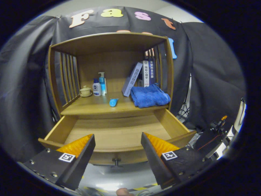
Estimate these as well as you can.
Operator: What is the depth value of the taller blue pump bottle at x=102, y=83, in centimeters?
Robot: 58.6
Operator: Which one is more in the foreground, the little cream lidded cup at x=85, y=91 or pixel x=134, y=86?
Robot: little cream lidded cup at x=85, y=91
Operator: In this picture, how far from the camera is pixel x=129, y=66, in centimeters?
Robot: 65.3
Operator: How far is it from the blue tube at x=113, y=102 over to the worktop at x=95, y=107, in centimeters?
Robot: 9.7
